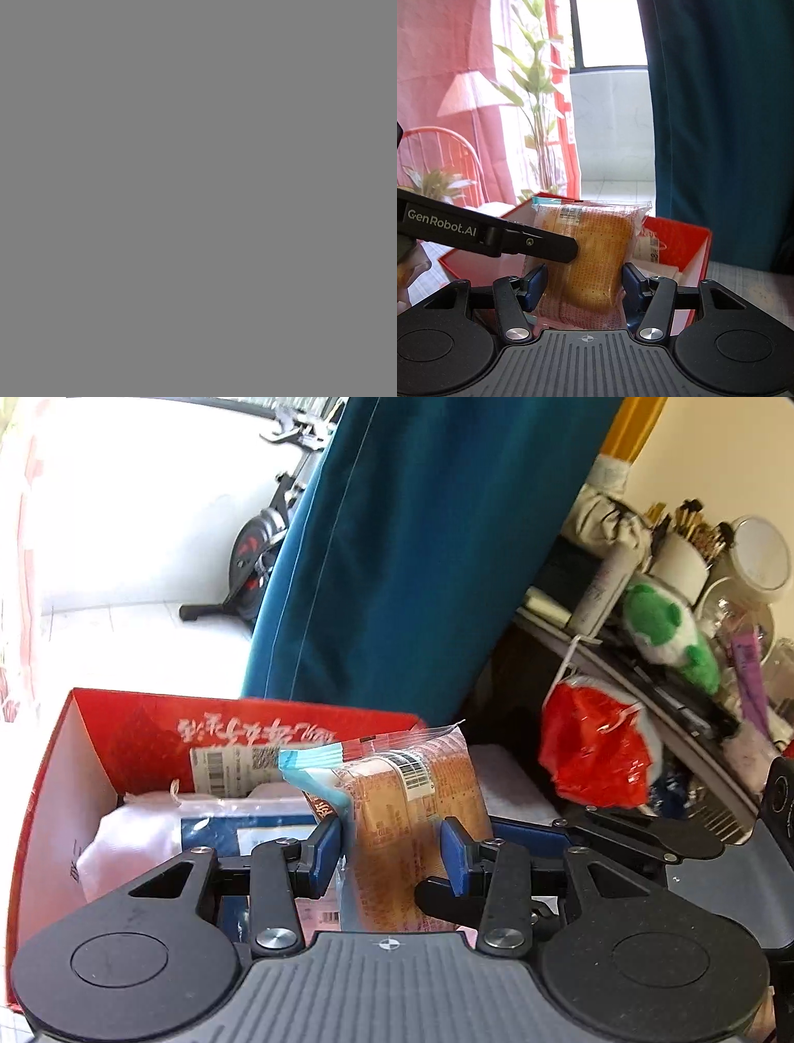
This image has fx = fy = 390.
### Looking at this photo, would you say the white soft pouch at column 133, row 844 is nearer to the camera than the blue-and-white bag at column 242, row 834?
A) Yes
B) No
A) Yes

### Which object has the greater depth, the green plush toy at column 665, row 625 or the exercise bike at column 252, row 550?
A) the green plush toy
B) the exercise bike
B) the exercise bike

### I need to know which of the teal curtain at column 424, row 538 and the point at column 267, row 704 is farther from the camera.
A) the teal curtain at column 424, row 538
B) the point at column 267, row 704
A) the teal curtain at column 424, row 538

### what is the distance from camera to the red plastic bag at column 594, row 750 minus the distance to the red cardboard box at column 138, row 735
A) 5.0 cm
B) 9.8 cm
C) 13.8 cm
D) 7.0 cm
C) 13.8 cm

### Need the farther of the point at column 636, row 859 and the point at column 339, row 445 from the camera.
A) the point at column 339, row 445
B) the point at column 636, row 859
A) the point at column 339, row 445

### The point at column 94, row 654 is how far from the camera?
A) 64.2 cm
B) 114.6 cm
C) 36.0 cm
B) 114.6 cm

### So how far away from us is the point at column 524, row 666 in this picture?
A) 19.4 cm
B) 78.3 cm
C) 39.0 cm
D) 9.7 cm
B) 78.3 cm

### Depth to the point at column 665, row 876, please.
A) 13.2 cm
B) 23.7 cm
A) 13.2 cm

